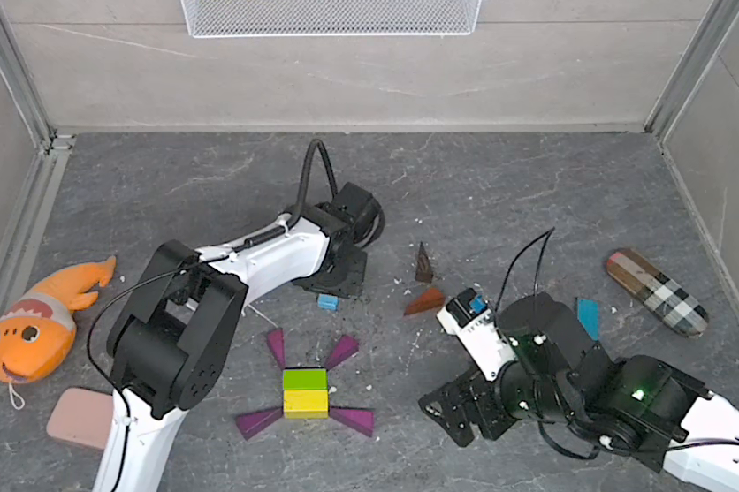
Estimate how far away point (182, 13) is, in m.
0.93
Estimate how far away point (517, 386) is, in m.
0.65
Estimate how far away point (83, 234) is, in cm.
108.4
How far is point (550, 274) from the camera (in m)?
1.03
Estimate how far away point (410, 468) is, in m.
0.84
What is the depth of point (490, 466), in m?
0.85
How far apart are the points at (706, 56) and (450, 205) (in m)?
0.51
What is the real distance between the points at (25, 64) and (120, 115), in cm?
18.8
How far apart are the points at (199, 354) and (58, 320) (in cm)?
43.5
